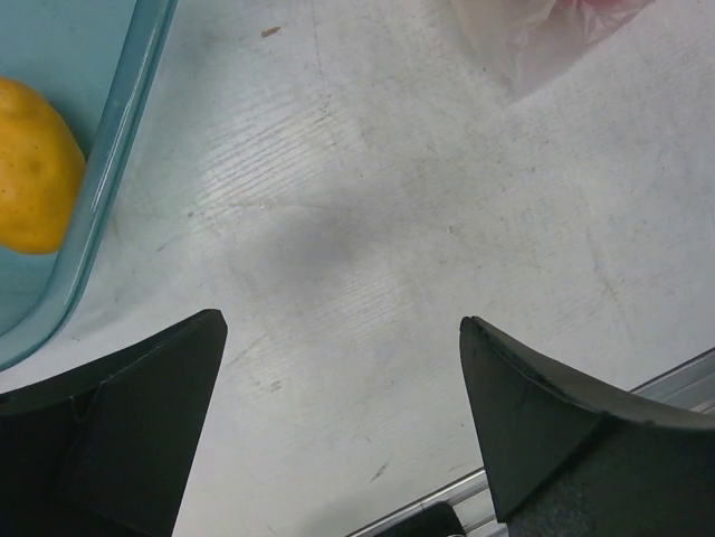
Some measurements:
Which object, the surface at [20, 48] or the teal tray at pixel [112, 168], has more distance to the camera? The surface at [20, 48]
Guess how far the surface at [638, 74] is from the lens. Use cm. 29.8 cm
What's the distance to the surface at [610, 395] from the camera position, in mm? 82 mm
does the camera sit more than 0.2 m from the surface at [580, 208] Yes
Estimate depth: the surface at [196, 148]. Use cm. 27.5 cm
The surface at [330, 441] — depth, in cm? 32.3 cm
